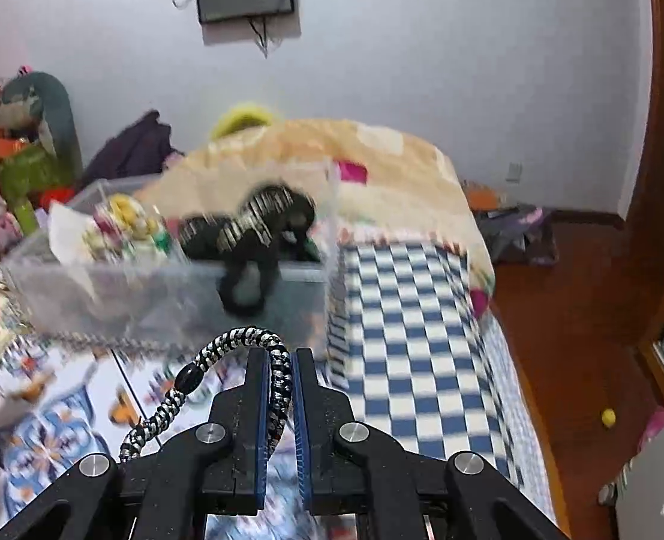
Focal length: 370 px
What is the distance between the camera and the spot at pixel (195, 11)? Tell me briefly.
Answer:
It's roughly 48.4 inches from the lens.
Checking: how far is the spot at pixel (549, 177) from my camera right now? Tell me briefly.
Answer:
The camera is 66.8 inches from the spot at pixel (549, 177).
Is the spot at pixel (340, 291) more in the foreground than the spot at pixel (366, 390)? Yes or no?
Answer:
No
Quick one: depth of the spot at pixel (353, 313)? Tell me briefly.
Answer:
I'd say 10.9 inches.
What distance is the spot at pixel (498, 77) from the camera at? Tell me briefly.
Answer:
Roughly 55.8 inches.
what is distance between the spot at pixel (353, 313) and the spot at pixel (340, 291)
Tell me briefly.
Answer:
Estimated: 1.1 inches.
